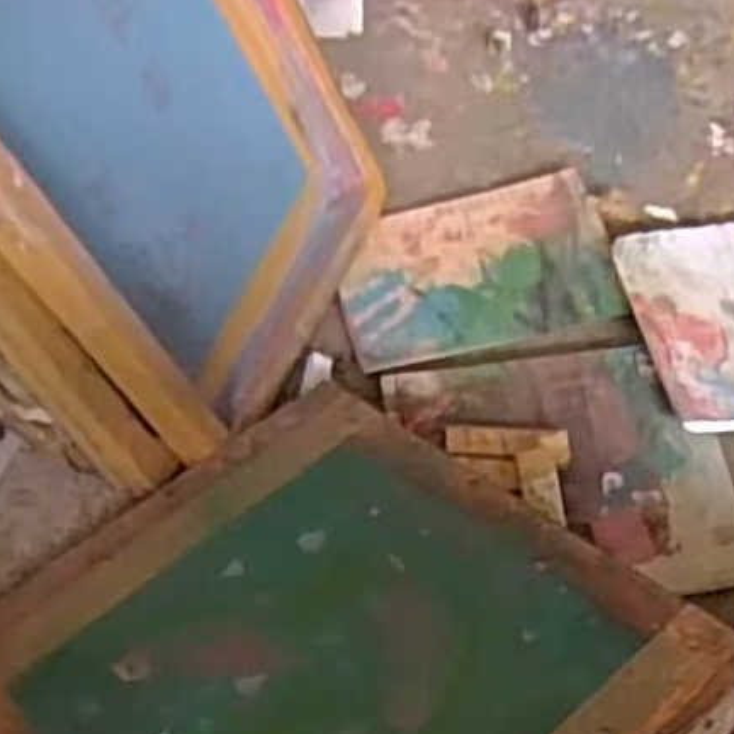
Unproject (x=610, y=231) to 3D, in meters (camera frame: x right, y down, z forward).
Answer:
(0.231, -0.128, 1.075)

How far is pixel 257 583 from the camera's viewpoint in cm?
78.6

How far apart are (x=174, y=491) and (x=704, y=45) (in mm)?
756

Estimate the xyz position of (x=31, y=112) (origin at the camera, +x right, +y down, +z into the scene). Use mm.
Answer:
(-213, -161, 809)

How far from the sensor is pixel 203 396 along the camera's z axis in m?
0.93

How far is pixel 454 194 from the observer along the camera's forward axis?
1.12 meters

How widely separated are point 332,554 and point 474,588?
11.7 centimetres

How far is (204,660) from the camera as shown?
29.38 inches

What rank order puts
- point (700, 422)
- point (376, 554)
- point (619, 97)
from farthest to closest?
point (619, 97) → point (700, 422) → point (376, 554)

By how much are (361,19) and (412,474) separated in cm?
64.4

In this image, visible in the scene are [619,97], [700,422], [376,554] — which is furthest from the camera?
[619,97]

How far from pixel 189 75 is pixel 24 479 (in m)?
0.34

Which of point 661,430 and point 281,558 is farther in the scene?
point 661,430

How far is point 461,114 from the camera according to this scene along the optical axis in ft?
3.93

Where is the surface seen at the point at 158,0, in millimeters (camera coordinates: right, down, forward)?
(-146, -262, 900)

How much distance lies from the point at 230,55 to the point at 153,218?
0.15 metres

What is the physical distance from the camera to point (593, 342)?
0.99m

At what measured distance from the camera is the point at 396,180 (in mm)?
1142

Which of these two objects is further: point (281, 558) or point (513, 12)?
point (513, 12)

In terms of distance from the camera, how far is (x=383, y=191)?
1.07 meters

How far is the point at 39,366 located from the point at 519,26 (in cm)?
67.9

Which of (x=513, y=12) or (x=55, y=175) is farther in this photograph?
(x=513, y=12)

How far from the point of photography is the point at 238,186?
97.9 cm
